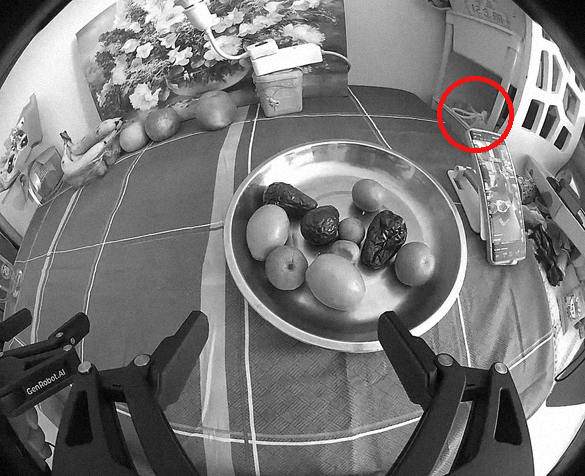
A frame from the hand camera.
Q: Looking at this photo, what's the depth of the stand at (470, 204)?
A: approximately 22 cm
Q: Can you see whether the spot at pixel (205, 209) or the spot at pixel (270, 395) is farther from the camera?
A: the spot at pixel (205, 209)
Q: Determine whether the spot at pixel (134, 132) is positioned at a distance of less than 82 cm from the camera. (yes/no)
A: yes
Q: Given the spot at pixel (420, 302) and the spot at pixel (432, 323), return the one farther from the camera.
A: the spot at pixel (420, 302)
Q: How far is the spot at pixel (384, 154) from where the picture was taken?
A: approximately 24 cm
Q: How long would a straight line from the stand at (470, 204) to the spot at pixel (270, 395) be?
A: approximately 32 cm
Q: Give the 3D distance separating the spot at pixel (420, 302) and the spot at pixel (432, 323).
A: approximately 3 cm
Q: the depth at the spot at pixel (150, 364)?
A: approximately 6 cm
